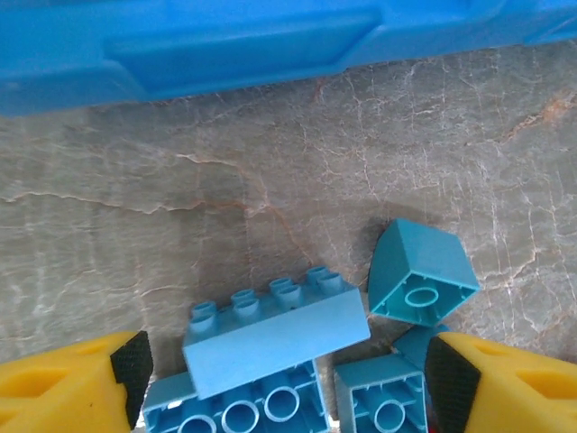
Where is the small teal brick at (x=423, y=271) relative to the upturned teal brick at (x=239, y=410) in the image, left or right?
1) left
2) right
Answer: 2
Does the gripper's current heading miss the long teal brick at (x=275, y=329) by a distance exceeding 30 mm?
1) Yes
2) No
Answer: 2
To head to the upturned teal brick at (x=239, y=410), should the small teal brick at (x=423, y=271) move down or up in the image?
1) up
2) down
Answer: 2
